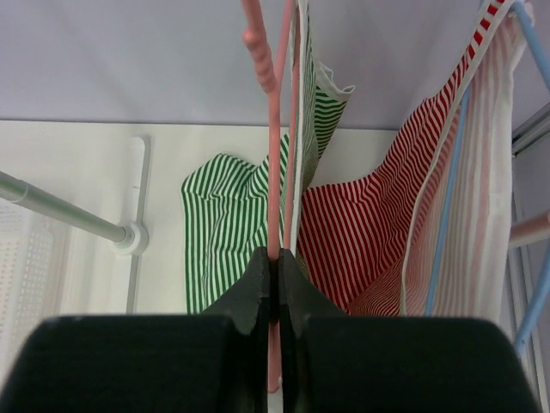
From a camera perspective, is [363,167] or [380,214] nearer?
[380,214]

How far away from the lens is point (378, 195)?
53.2 cm

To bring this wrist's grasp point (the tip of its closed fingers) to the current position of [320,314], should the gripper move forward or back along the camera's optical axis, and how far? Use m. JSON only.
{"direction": "back", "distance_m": 0.072}

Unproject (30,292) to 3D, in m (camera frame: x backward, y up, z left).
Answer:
(-0.495, -0.122, 0.369)

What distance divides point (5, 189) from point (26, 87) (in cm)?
33.9

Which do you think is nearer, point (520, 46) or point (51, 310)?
point (520, 46)

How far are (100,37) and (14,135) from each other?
0.368 m

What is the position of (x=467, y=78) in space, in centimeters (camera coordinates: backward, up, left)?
(-25.2, 9.9, -14.3)

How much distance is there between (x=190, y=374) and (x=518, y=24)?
0.883 ft

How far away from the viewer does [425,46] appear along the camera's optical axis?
0.404 meters

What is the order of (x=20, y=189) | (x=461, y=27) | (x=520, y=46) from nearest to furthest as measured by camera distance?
(x=520, y=46) → (x=20, y=189) → (x=461, y=27)

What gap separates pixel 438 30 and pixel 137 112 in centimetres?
48.5

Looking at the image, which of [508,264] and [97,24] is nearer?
[97,24]

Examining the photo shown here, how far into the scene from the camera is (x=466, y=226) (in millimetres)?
212

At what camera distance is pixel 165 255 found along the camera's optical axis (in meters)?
0.555

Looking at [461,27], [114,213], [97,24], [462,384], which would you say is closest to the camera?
[462,384]

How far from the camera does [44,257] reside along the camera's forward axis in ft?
1.762

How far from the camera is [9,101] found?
588 millimetres

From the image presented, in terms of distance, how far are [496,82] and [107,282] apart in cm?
57.3

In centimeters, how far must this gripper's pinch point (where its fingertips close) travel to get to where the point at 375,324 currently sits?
11.7

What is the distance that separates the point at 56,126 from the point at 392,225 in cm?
64.0

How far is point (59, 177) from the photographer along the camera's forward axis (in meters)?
0.609

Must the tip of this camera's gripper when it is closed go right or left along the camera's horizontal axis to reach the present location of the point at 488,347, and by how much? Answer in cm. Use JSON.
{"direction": "right", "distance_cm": 2.2}

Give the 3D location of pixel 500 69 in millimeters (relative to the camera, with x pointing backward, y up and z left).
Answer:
(-221, 93, -148)

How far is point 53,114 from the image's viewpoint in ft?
2.031

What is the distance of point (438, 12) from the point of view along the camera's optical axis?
0.358 m

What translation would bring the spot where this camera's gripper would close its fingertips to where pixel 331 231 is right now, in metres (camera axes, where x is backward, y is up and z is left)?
(-0.398, -0.014, -0.087)
